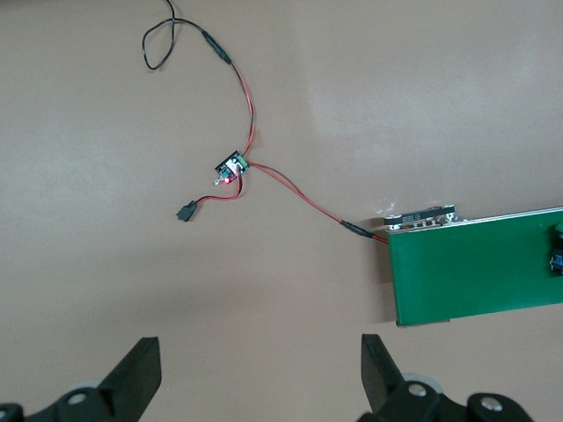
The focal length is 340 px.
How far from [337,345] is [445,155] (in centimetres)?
38.5

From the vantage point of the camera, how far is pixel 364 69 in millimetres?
563

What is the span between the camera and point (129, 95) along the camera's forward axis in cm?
56.8

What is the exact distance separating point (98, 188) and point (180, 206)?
0.480ft

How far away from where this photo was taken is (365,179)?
22.94 inches

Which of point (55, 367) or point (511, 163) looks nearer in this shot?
point (511, 163)

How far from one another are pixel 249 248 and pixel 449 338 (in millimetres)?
395

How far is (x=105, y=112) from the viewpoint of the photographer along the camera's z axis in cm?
57.1

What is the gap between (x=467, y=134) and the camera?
57.3 cm

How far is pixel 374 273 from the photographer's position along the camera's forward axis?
0.600m

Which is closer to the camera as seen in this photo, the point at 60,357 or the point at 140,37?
the point at 140,37

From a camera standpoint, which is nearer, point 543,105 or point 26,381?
point 543,105

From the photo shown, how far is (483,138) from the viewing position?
0.574 meters

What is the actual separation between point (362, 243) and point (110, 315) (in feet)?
1.538

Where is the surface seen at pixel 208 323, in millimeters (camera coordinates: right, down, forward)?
(-137, 195, 611)

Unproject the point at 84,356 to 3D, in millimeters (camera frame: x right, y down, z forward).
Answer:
(-365, 260, 619)

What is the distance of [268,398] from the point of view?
62.7cm
